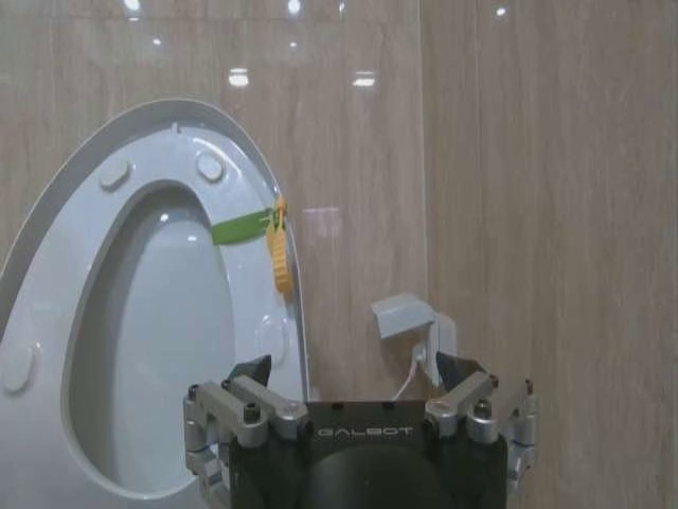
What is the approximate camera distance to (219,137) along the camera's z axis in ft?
1.694

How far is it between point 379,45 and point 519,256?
0.517 metres

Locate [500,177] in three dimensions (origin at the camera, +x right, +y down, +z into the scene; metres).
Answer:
(0.249, -0.098, 0.534)

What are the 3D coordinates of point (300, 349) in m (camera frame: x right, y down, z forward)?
(-0.051, 0.081, 0.420)

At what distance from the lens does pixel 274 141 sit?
2.530 feet

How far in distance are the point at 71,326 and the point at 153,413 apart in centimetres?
13.1

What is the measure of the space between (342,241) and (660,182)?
555 mm

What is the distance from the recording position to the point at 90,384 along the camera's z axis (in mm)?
439

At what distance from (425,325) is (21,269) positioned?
63.0 cm

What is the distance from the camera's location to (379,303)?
2.428 feet

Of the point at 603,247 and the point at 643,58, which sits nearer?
the point at 643,58

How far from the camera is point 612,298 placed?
341 mm

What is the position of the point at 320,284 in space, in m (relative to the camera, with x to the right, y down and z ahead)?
(-0.048, 0.040, 0.768)

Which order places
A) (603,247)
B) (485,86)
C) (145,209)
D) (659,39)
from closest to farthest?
(659,39), (603,247), (145,209), (485,86)

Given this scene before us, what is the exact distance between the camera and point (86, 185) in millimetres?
475

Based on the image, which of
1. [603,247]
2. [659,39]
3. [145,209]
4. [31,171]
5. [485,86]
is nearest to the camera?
[659,39]

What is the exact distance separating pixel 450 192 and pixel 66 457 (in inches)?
27.14

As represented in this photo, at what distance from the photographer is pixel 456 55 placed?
2.201 feet

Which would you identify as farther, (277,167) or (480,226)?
(277,167)

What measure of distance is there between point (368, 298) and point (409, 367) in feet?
0.488

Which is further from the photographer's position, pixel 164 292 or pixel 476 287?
pixel 476 287

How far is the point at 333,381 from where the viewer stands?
76.2 cm

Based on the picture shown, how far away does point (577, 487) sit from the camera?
391 millimetres
